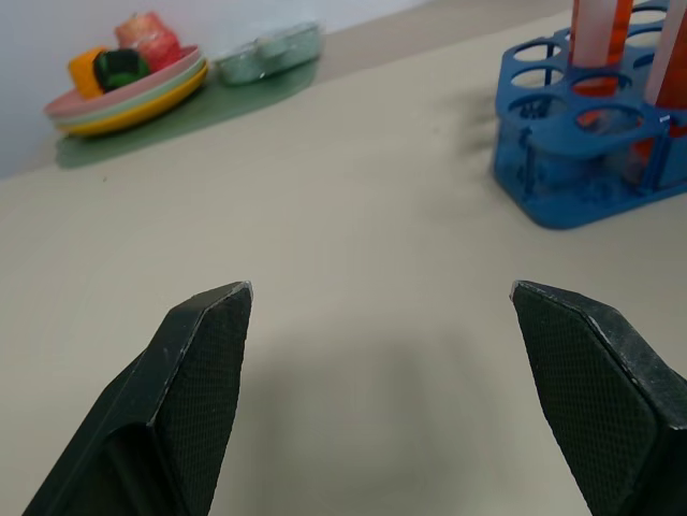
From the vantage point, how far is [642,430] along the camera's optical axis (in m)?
0.060

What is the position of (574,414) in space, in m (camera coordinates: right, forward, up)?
(0.041, 0.077, -0.028)

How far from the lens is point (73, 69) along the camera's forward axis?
21.17 inches

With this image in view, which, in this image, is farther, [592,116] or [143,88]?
[143,88]

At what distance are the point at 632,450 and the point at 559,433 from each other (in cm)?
2.2

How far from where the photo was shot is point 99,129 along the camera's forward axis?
1.590ft

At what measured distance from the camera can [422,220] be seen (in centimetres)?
23.6

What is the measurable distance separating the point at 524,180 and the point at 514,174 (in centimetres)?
1.3

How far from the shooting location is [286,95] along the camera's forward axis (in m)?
0.463

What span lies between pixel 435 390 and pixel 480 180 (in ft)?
0.472

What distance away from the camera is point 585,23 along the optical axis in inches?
8.80

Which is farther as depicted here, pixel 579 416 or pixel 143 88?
pixel 143 88

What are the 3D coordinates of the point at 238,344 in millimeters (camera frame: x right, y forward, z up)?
(-24, 93, -19)

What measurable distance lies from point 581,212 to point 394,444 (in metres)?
0.144

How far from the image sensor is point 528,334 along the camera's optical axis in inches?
3.80

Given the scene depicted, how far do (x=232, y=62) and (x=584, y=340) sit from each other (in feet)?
1.700

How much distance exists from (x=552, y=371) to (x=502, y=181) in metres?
0.176

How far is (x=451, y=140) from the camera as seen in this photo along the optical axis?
0.290 meters

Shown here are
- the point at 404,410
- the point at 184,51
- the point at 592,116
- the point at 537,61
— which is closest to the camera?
the point at 404,410

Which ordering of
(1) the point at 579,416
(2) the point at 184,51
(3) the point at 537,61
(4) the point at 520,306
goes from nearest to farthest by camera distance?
(1) the point at 579,416 < (4) the point at 520,306 < (3) the point at 537,61 < (2) the point at 184,51

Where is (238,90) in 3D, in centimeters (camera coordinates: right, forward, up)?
(-13.1, 51.5, 20.4)

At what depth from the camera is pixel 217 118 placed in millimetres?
464

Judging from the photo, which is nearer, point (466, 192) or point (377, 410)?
point (377, 410)
